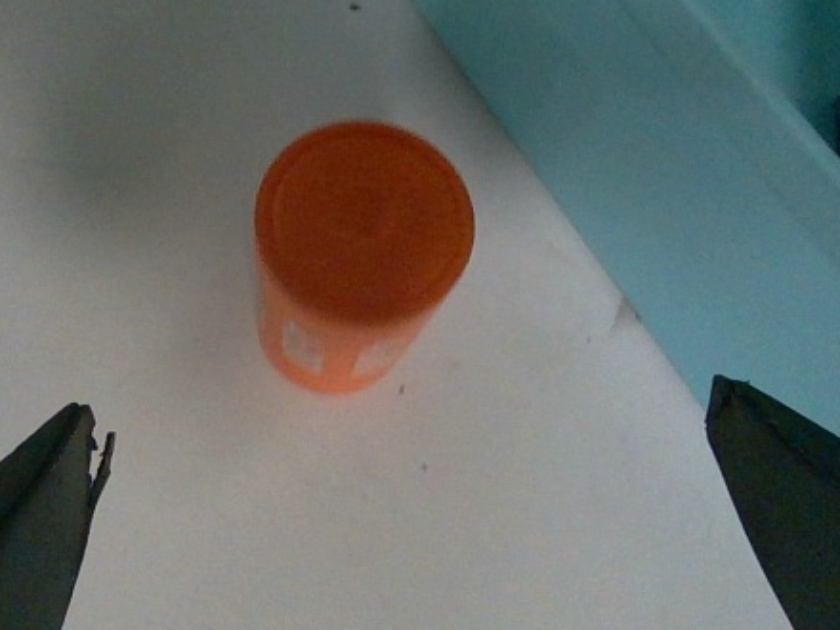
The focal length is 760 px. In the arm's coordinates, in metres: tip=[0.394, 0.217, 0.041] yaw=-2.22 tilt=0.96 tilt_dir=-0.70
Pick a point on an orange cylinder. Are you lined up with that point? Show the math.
Orange cylinder: pixel (361, 210)
Spot straight below the gripper: (300, 506)
Gap right in the image ≈ 0.006 m
Gap up in the image ≈ 0.051 m
Image right, in the arm's axes = (cos(yaw), sin(yaw)) = (cos(-2.22), sin(-2.22)) = (-0.605, -0.797)
Image up, in the arm's axes = (-sin(yaw), cos(yaw)) = (0.797, -0.605)
Move = gap right × image right + gap up × image up = 0.006 × (-0.605, -0.797) + 0.051 × (0.797, -0.605) = (0.037, -0.036) m
Goal = tip + move = (0.394, 0.217) + (0.037, -0.036) = (0.431, 0.181) m
Length of the move = √(0.037² + (-0.036)²) = 0.052 m
Lined up (within 0.02 m)? 0.052 ≥ 0.02, so no
